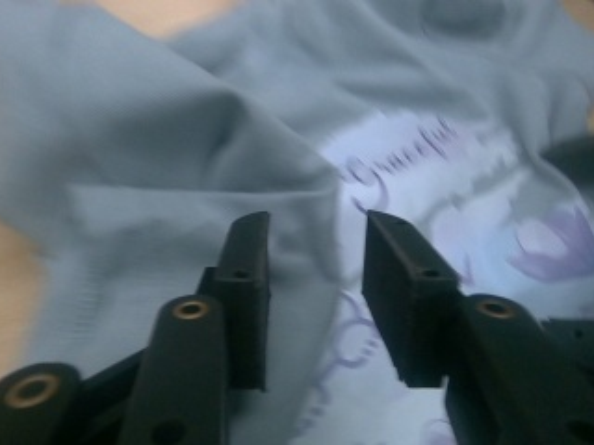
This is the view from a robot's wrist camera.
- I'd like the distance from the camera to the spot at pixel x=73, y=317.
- 0.116 m
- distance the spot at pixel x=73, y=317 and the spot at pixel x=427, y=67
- 0.210 m
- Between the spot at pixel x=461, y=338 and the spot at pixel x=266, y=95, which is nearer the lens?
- The spot at pixel x=461, y=338
